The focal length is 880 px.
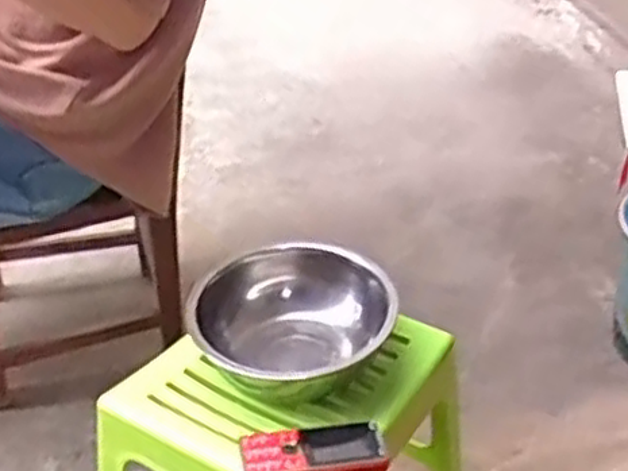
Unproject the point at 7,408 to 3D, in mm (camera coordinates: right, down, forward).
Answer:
(-419, 236, 1221)

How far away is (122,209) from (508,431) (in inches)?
22.26

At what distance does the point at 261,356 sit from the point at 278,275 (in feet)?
0.290

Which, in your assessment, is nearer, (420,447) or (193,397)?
(193,397)

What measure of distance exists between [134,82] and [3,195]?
207 millimetres

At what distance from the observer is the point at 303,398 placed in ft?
2.756

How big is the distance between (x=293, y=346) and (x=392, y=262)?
1.998 feet

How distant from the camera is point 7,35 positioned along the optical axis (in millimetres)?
928

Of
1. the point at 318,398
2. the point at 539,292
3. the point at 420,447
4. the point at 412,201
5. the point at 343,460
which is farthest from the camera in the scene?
the point at 412,201

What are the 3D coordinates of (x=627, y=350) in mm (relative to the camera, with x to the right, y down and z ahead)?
(436, 160, 1212)

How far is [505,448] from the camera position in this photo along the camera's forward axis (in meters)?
1.113

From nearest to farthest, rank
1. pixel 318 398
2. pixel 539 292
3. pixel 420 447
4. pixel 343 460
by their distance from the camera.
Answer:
1. pixel 343 460
2. pixel 318 398
3. pixel 420 447
4. pixel 539 292

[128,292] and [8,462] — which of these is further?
[128,292]

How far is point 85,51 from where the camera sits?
0.902m

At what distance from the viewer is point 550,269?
4.406 ft

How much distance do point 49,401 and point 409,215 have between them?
651mm

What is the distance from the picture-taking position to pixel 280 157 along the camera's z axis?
1595mm

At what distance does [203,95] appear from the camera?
1.789m

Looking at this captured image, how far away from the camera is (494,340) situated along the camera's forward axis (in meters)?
1.253

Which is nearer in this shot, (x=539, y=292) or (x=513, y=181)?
(x=539, y=292)

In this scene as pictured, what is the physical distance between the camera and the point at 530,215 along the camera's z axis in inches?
59.04

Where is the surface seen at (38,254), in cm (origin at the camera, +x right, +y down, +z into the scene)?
(-43.1, 2.9, 139.0)

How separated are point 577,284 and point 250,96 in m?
0.786
